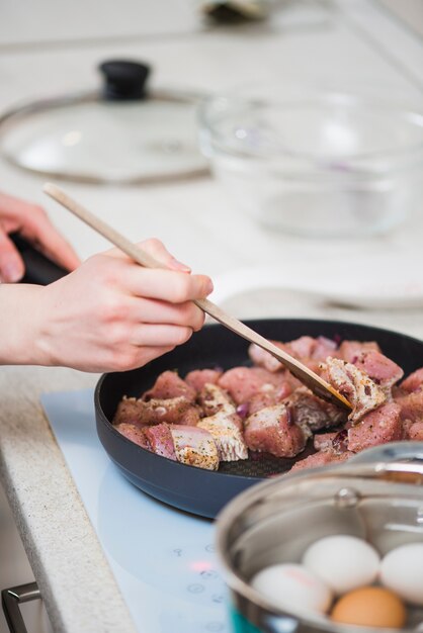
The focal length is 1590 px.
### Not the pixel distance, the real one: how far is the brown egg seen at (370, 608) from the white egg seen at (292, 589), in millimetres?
Approx. 52 millimetres.

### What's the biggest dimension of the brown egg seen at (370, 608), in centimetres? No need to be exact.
Approx. 5 centimetres.

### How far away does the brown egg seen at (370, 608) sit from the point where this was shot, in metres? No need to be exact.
Approx. 1.03 metres.

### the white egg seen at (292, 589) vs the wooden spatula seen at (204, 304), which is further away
The wooden spatula.

